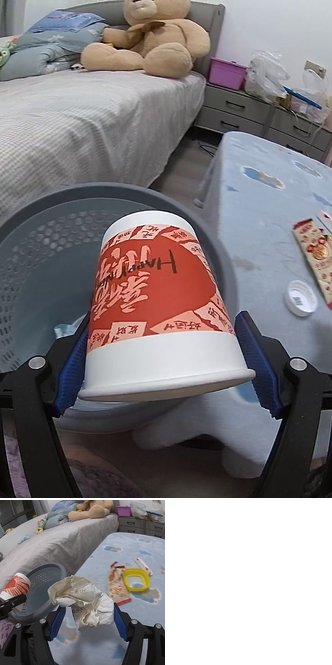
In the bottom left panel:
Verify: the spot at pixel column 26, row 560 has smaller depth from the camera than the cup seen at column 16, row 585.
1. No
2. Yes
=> 1. No
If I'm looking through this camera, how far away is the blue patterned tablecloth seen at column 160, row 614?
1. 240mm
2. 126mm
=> 2. 126mm
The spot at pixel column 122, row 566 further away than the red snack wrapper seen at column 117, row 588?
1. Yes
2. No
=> 1. Yes
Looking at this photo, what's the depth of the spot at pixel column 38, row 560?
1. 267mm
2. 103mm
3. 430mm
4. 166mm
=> 3. 430mm
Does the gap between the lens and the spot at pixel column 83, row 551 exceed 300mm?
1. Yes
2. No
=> 1. Yes
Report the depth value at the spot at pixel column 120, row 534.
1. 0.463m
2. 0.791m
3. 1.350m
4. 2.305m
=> 1. 0.463m
